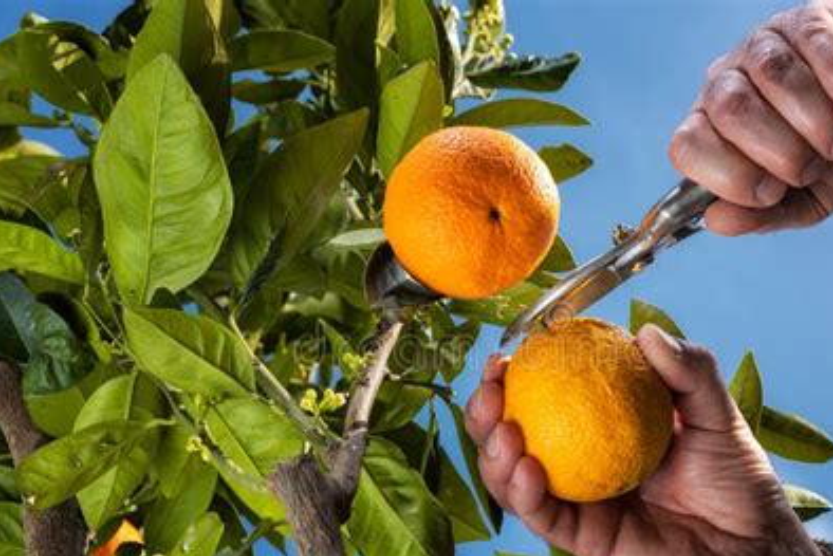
### How wide must the gripper open to fit around the ripe orange at (588, 409)? Measure in centimetres.
7.3 centimetres

### What does the green leaf at (161, 184) measure lengthwise? Measure in centimetres.
9.8 centimetres

### need width of the green leaf at (161, 184)
Measure in centimetres.
5.4 centimetres

